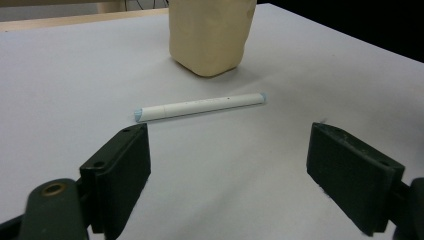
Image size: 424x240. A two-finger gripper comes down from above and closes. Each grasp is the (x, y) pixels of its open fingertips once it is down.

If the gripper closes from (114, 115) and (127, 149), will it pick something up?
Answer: No

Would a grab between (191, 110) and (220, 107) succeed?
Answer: No

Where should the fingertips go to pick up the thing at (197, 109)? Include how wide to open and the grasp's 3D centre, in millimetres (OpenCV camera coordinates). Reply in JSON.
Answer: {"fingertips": [[198, 98], [213, 120]], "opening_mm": 39, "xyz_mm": [-7, -12, 234]}

